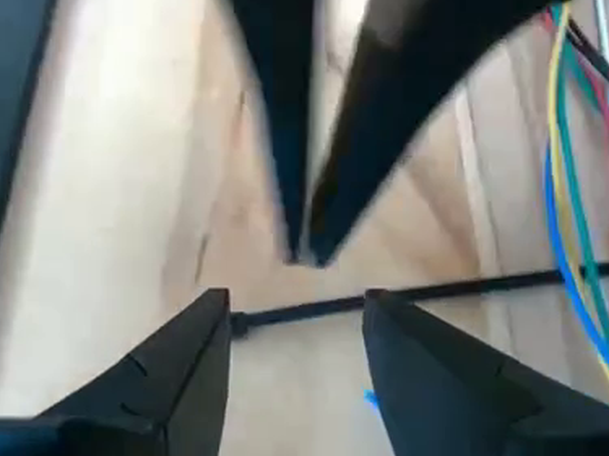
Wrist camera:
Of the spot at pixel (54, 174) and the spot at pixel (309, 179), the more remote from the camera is the spot at pixel (54, 174).
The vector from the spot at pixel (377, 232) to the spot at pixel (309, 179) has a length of 0.073 meters.
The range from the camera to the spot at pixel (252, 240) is 0.184 meters.
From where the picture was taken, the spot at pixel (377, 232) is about 0.184 meters away.
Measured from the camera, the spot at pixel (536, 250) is 0.181 meters away.
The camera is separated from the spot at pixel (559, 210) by 0.187 meters.
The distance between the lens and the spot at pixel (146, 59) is 0.215 meters.
